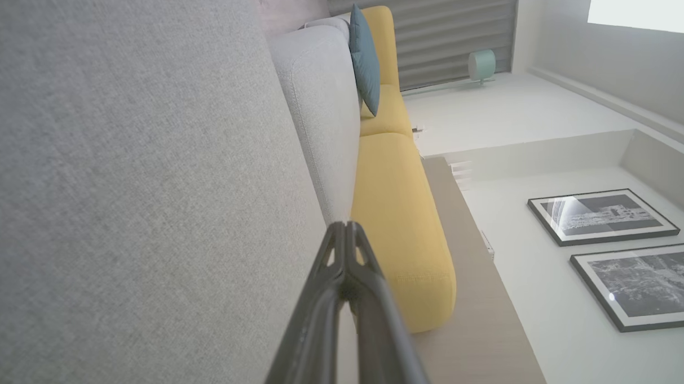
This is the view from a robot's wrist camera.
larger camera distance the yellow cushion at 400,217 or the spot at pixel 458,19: the spot at pixel 458,19
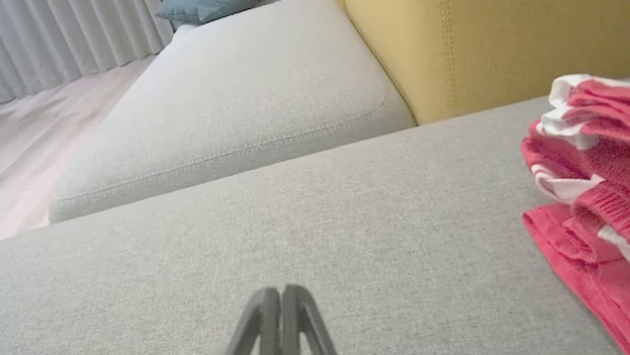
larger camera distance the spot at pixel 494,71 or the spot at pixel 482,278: the spot at pixel 494,71
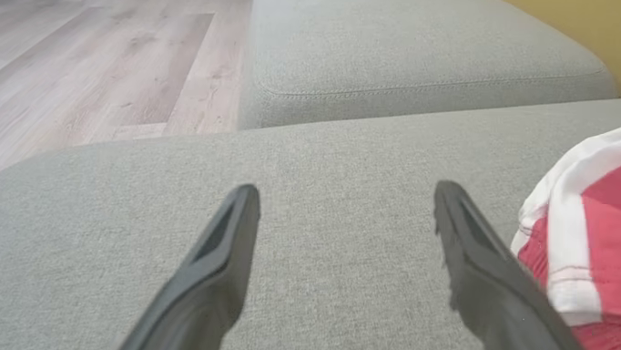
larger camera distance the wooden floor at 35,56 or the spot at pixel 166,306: the wooden floor at 35,56
